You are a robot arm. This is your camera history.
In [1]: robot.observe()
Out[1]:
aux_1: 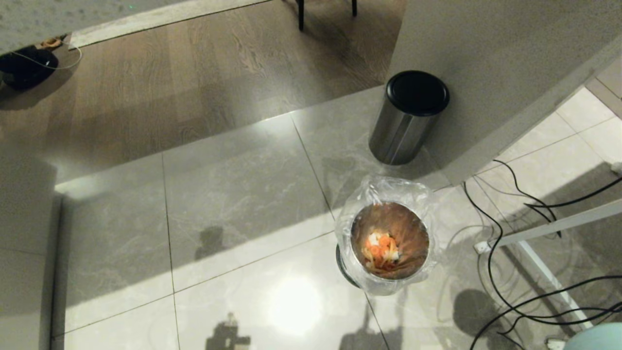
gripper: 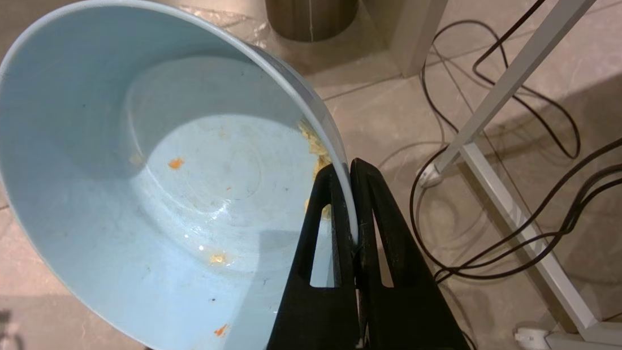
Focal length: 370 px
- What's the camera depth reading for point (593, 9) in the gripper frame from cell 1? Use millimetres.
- 875mm
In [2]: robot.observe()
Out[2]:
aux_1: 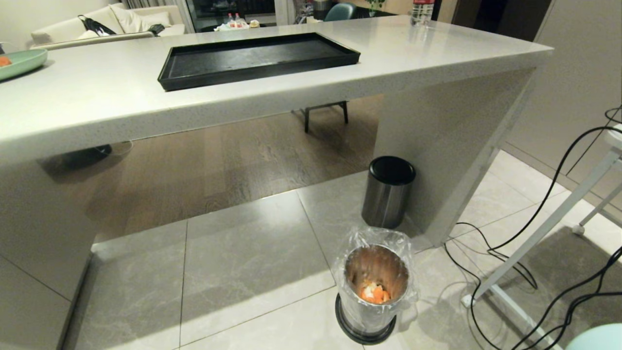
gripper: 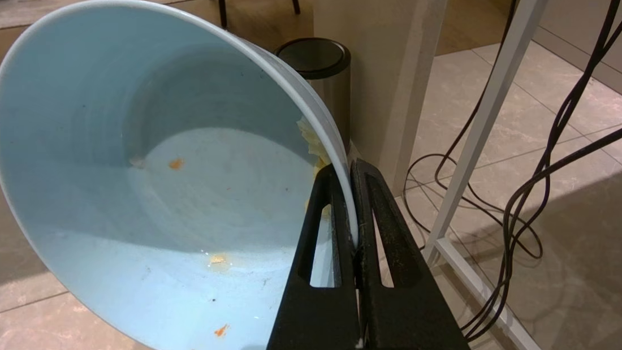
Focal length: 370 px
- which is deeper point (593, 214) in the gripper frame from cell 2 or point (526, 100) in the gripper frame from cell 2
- point (526, 100) in the gripper frame from cell 2
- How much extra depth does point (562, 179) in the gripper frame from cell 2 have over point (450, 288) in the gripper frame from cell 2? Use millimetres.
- 225mm
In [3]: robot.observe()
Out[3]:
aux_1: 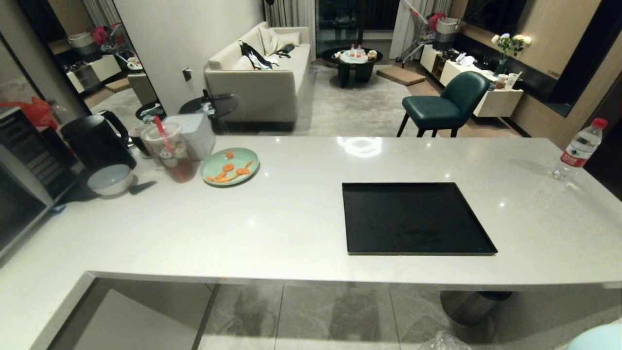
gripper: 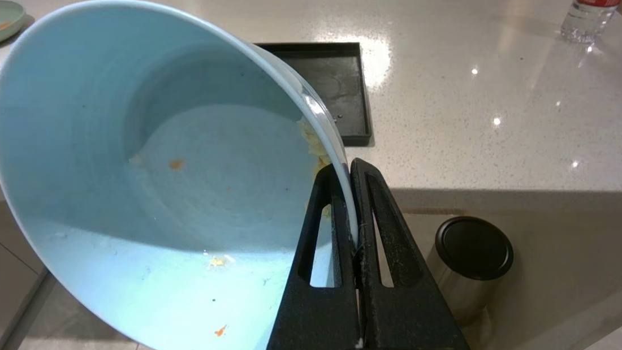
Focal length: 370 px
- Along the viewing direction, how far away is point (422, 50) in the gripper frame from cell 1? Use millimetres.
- 744mm
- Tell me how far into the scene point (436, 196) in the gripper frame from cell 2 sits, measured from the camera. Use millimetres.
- 992mm
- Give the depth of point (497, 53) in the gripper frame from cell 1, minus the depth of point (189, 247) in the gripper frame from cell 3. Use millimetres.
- 620mm
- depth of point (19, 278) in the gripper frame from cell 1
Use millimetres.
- 694mm
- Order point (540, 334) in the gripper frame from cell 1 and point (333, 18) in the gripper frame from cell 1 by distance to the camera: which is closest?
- point (540, 334) in the gripper frame from cell 1
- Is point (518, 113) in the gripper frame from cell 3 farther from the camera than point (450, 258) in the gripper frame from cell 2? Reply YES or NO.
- NO
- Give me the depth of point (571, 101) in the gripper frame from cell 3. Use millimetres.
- 524mm
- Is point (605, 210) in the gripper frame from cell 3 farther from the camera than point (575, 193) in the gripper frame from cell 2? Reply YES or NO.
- NO
